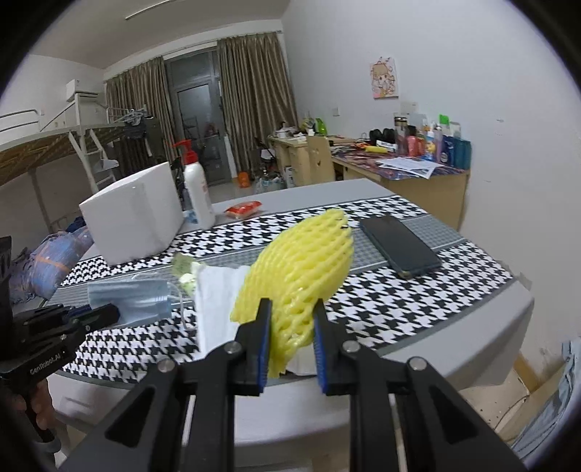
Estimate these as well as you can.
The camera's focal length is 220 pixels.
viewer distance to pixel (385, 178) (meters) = 0.68
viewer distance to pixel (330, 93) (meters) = 1.98
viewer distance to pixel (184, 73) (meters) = 2.68
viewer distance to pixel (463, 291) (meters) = 0.22
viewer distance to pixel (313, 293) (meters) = 0.11
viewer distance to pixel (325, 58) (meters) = 1.74
